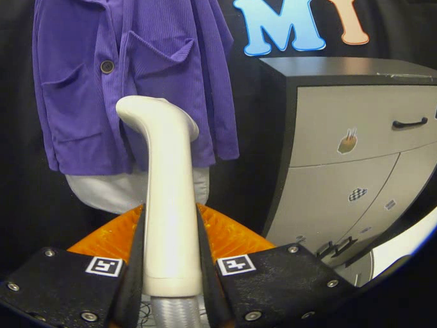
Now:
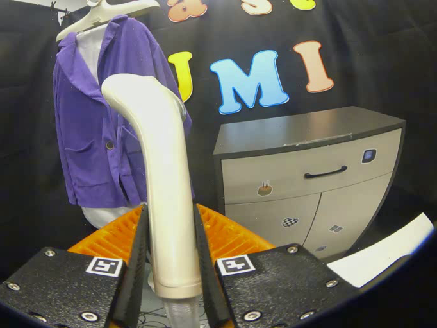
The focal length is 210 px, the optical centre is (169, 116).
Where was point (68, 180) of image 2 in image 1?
[46, 134]
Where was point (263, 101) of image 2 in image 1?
[296, 45]
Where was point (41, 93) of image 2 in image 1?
[29, 38]
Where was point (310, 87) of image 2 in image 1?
[346, 38]
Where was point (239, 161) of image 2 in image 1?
[322, 92]
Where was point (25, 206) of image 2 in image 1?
[7, 175]
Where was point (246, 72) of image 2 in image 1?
[276, 11]
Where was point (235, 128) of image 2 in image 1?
[285, 62]
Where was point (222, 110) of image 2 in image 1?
[248, 51]
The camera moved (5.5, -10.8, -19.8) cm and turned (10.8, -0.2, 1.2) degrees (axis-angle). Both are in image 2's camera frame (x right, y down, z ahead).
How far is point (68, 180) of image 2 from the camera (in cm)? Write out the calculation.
Same point in image 1: (46, 134)
Lens distortion: too large to triangulate
Depth ≈ 59.9 cm
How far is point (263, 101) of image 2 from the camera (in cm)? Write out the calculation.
Same point in image 1: (296, 45)
Lens distortion: too large to triangulate
Depth ≈ 92.0 cm
